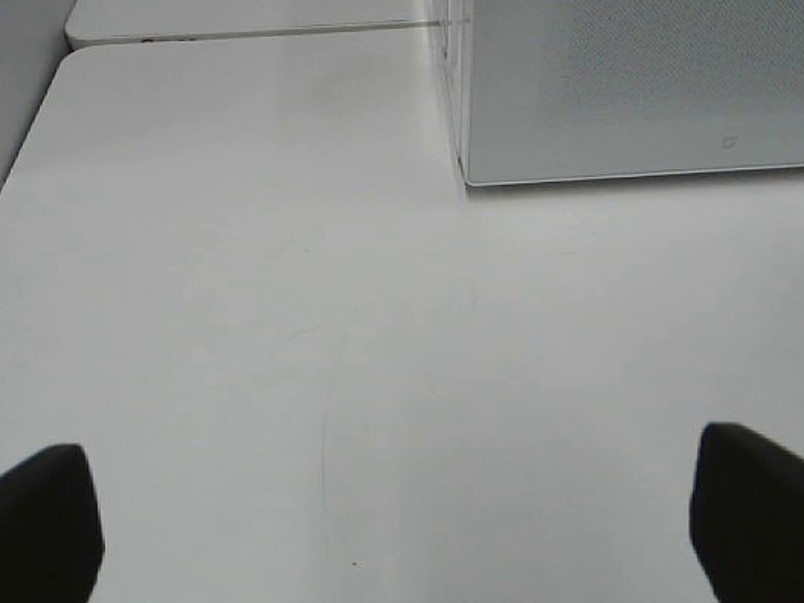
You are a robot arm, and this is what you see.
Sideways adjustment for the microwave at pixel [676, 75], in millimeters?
177 millimetres right
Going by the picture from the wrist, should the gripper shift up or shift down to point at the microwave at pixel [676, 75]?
up
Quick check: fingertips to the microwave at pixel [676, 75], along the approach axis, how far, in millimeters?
~383 millimetres
